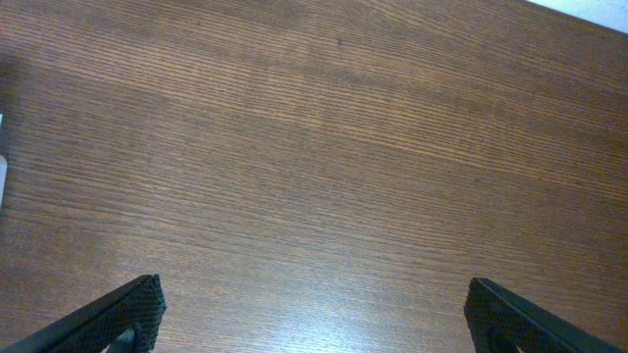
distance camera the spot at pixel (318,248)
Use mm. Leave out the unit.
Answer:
253
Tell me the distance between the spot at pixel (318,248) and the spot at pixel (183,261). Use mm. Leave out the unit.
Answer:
102
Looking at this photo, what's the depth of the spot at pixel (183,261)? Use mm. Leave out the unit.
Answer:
235
